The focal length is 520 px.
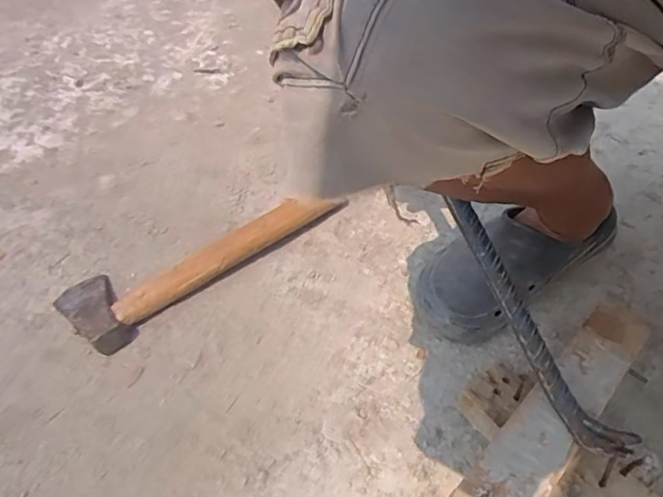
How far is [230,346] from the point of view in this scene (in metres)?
0.557

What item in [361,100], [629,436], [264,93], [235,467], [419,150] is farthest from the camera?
[264,93]

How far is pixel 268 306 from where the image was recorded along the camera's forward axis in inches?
23.25

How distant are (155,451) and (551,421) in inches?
13.89

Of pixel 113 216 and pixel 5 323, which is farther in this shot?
pixel 113 216

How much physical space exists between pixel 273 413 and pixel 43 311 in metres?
0.304

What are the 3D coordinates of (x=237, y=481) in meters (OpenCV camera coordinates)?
(-0.081, 0.206, 0.462)

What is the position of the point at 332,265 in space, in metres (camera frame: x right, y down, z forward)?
(0.003, 0.021, 0.625)

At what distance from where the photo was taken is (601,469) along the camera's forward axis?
38.4 centimetres

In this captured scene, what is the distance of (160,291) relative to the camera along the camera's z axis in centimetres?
58.5

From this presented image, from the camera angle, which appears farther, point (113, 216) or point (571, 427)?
point (113, 216)

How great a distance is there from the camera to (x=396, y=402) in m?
0.496

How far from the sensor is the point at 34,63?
3.297 ft

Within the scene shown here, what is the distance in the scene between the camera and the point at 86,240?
69.0 cm

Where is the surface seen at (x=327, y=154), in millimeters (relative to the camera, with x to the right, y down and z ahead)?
(-1, -40, 227)

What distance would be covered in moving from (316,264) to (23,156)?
1.598ft

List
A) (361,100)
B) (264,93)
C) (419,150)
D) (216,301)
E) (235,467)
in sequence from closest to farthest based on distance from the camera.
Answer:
(361,100), (419,150), (235,467), (216,301), (264,93)

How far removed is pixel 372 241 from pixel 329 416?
23.3 cm

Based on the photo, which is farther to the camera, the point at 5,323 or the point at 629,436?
the point at 5,323

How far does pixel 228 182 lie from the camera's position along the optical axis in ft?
2.431

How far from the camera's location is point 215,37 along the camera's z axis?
3.359ft

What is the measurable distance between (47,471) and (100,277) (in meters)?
0.222

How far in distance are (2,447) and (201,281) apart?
0.765ft
